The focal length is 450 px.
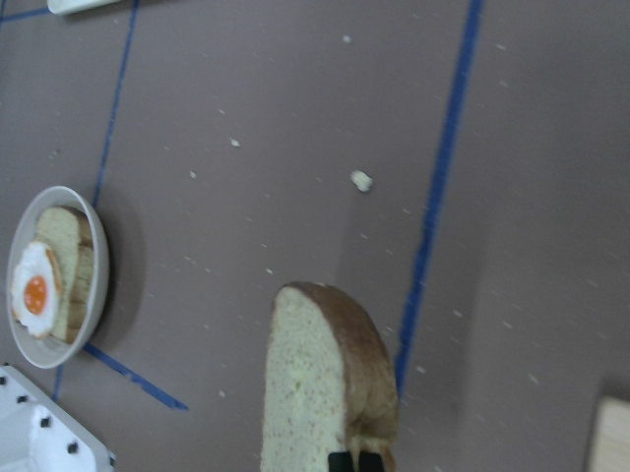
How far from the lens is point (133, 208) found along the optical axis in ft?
1.559

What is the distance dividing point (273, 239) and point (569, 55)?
23.2 cm

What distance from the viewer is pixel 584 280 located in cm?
24.0

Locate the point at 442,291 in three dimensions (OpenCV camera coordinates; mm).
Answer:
(78, 35, 282)

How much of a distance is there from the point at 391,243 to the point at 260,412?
0.168 m

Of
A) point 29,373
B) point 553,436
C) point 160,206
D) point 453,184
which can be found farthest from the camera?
point 29,373

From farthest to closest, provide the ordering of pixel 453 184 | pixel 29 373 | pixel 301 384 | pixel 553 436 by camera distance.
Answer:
pixel 29 373 > pixel 453 184 > pixel 553 436 > pixel 301 384

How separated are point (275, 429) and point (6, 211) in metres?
0.644

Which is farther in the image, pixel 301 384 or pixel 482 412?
pixel 482 412

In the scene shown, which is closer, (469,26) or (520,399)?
(520,399)

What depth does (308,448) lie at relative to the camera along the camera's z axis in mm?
162

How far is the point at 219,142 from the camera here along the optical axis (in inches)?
16.22

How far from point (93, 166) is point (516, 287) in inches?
18.71

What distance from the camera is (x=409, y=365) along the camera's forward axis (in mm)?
289

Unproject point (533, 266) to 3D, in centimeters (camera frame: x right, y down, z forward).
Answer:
(12.2, 1.8, 25.5)

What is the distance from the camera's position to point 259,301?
36.4cm

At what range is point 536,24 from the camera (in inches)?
10.52

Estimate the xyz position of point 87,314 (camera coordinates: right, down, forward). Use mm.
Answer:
(-231, 80, 458)

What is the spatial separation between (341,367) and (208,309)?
0.264 meters

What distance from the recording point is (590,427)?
0.750 feet

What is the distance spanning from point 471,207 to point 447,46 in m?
0.109

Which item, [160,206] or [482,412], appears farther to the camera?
[160,206]

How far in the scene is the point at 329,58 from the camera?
0.351 metres
